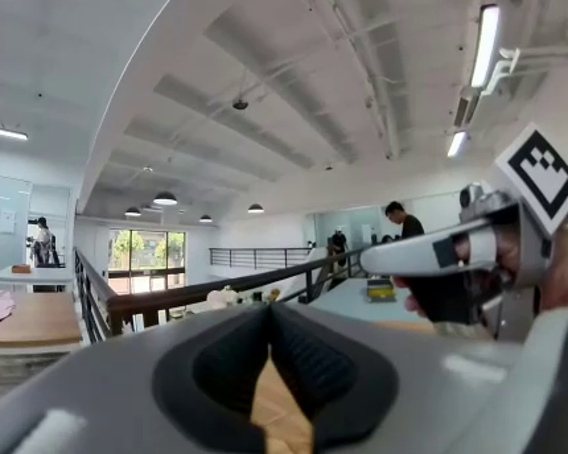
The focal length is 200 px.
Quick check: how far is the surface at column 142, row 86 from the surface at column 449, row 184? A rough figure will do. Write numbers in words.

six hundred fifty centimetres

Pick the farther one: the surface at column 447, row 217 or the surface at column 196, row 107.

the surface at column 447, row 217

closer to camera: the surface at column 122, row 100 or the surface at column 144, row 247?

the surface at column 122, row 100

